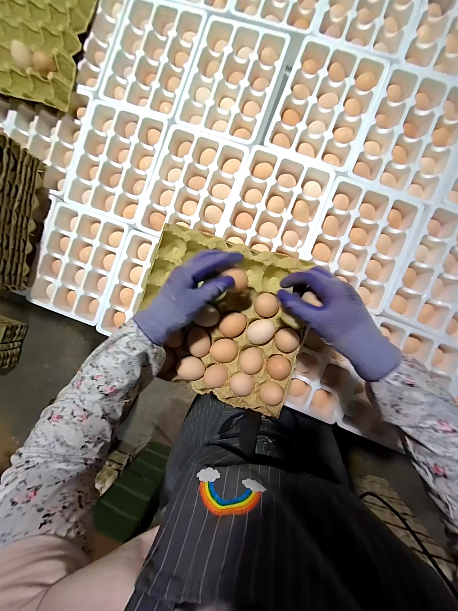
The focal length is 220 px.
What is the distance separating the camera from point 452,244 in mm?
439

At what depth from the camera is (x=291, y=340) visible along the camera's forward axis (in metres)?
0.370

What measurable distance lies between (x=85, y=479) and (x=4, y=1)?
37.16 inches

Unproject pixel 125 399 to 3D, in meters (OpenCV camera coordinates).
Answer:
(-0.144, 0.131, 0.304)

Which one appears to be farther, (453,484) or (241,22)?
(241,22)

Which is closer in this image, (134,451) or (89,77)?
(89,77)

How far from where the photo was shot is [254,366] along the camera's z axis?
0.384m

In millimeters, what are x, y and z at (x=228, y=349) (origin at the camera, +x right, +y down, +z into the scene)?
(-2, 80, 393)

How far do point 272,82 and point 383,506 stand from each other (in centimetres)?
174.0

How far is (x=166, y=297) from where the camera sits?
0.279 meters

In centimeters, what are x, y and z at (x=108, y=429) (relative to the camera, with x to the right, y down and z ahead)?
(-15.7, 16.1, 28.3)

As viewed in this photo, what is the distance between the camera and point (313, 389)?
17.90 inches

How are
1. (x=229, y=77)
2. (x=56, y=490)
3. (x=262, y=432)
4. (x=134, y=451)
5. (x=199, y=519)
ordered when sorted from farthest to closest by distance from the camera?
(x=134, y=451), (x=229, y=77), (x=262, y=432), (x=56, y=490), (x=199, y=519)

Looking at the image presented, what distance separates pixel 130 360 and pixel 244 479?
0.187 m

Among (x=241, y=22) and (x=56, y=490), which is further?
(x=241, y=22)

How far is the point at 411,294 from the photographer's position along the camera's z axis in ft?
1.504

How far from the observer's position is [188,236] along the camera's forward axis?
386 millimetres

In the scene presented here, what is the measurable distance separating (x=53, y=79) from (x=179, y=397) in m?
1.493

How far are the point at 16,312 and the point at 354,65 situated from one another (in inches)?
81.26

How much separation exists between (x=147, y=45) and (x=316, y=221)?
22.60 inches

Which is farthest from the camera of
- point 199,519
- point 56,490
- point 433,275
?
point 433,275

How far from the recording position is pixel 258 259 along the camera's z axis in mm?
382

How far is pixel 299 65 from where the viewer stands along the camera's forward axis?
45.8 cm
